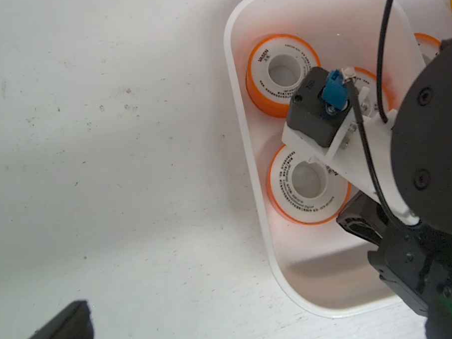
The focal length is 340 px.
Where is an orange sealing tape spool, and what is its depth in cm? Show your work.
Location: (283, 58)
Edges: (254, 104), (299, 38)
Span in the image = sqrt((299 - 254)**2 + (104 - 38)**2) = 80 px
Actual span ~ 7.3 cm
Distance = focal length * actual span / span in the image = 340 * 7.3 / 80 = 31.0 cm
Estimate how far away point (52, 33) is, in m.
0.32
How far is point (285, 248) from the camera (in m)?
0.29
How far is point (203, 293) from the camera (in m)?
0.28
